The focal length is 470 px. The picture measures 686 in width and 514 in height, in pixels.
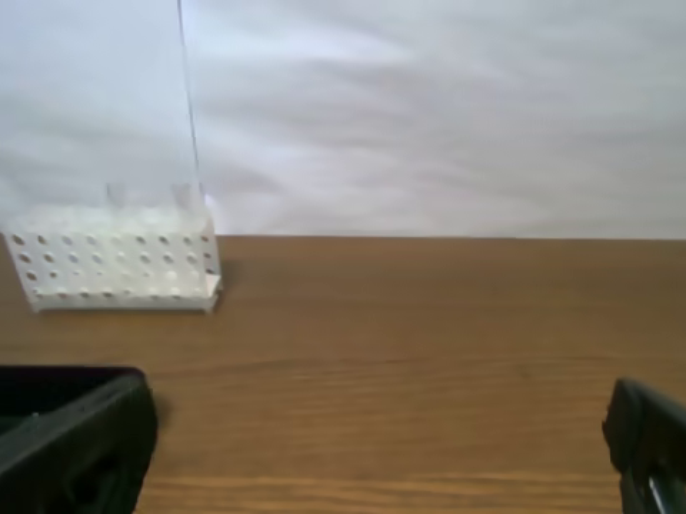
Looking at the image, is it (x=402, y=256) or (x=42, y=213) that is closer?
(x=42, y=213)

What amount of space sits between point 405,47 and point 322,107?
12.0cm

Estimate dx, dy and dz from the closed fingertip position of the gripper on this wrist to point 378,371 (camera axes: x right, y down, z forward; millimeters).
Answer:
(23, 68, 302)

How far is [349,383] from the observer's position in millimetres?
389

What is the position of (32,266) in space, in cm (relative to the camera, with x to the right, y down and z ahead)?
(-29.7, 0.9, 47.0)

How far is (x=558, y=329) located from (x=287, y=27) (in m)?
0.439

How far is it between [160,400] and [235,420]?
0.066 meters

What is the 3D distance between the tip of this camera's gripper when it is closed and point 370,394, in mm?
289

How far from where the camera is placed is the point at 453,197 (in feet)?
2.043

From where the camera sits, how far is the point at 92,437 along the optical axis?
0.082 meters

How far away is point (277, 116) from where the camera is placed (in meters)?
0.581

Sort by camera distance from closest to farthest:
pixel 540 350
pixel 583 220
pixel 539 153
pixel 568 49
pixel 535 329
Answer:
1. pixel 540 350
2. pixel 535 329
3. pixel 568 49
4. pixel 539 153
5. pixel 583 220

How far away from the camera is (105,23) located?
1.774ft

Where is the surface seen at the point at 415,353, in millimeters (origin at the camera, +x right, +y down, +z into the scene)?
(66, 88, 422)

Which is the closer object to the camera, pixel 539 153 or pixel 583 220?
pixel 539 153

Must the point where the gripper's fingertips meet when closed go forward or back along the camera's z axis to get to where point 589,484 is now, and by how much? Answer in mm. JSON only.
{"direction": "forward", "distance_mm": 195}

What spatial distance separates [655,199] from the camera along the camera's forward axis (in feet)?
2.007

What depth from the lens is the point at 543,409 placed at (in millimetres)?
356

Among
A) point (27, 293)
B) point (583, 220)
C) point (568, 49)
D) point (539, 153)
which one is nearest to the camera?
point (27, 293)

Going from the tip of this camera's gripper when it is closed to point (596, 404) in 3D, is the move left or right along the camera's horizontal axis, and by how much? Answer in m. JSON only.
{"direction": "right", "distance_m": 0.195}

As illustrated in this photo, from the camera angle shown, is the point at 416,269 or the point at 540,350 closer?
the point at 540,350

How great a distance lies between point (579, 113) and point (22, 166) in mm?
705

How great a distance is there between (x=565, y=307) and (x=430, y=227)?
0.219 m

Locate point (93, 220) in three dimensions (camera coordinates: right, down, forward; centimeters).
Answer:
(-23.7, -3.5, 46.6)

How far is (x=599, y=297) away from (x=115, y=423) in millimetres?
528

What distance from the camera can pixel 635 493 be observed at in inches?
3.29

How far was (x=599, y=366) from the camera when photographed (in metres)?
0.400
